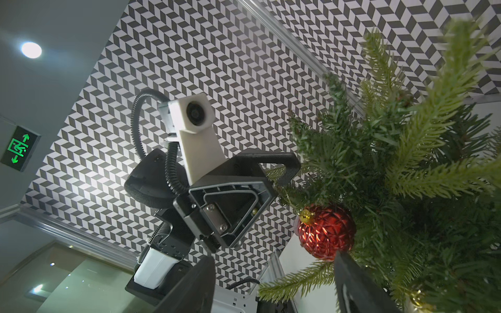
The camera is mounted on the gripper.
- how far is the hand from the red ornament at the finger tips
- Distance is 0.076 m.
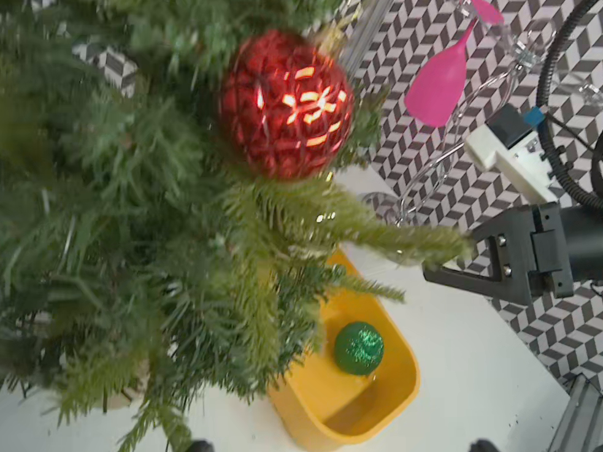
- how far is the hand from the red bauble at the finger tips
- Distance is 0.101 m.
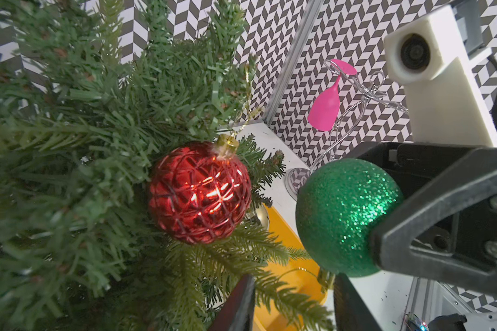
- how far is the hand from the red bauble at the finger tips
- Distance is 0.052 m.
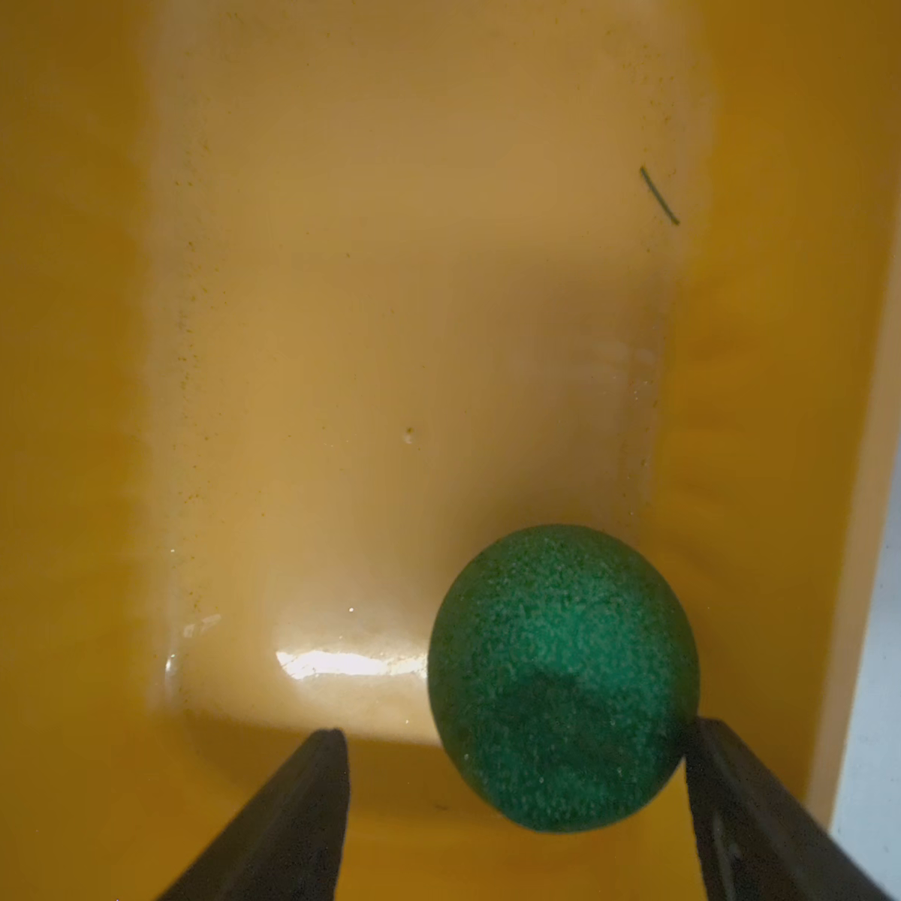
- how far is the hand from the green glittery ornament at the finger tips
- Distance is 0.025 m.
